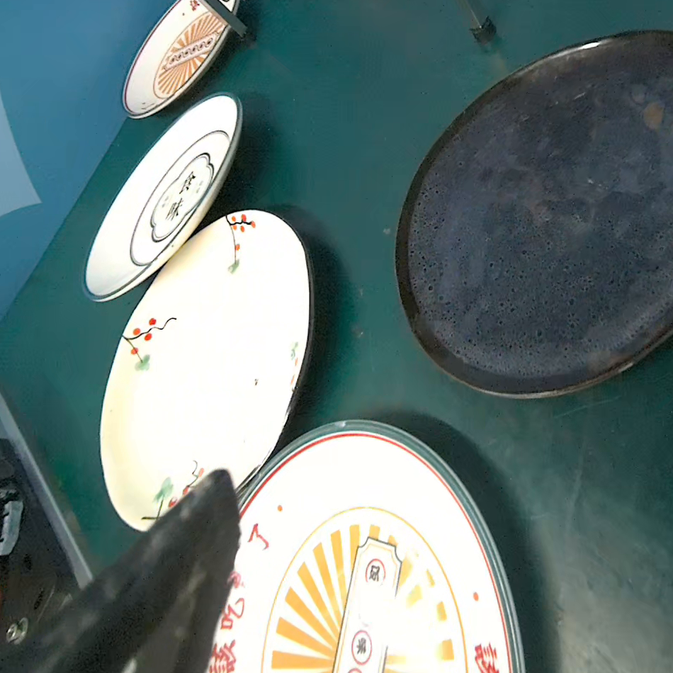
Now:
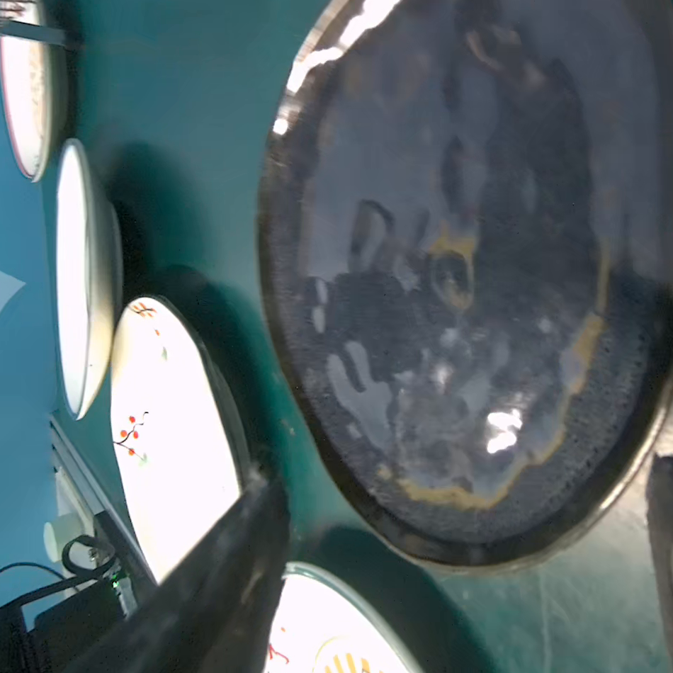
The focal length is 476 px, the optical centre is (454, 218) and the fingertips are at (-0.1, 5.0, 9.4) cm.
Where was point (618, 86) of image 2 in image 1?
out of view
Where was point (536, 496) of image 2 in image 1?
[607, 336]
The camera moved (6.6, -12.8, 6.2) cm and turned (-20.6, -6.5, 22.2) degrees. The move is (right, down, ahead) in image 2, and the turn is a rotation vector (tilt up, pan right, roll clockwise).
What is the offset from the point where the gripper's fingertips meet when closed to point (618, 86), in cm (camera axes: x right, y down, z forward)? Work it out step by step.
In image 1: out of view, so can't triangulate
Depth: about 10.6 cm
Right of the camera: about 3.6 cm
Down from the camera: about -2.7 cm
From the fingertips = (right, down, depth) - fingertips = (3.6, -2.7, 10.6) - (-0.1, 5.0, 9.4) = (3.7, -7.7, 1.2) cm
If I closed now, would that point be between the fingertips? no
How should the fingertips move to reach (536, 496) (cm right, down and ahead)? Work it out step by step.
In image 1: (607, 336)
Lens distortion: small
With the camera's turn undone = (607, 336) rotated by (20.6, 6.5, -22.2) degrees = (670, 87)
Shift in y = 87 - 496 = -409 px
Pixels from centre = 87 - 218 = -131 px
Depth = (focal length * move down - pixels from centre * move ahead) / shift = (476 * (-12.8) - (-131) * 6.2) / (-409) = (-6092.8 - (-812.2)) / (-409) = -5280.6 / (-409) = 12.9 cm
Right of the camera: about 2.2 cm
Down from the camera: about 7.1 cm
From the fingertips = (right, down, depth) - fingertips = (2.2, 7.1, 12.9) - (-0.1, 5.0, 9.4) = (2.3, 2.1, 3.5) cm
If I closed now, would that point be between the fingertips? no
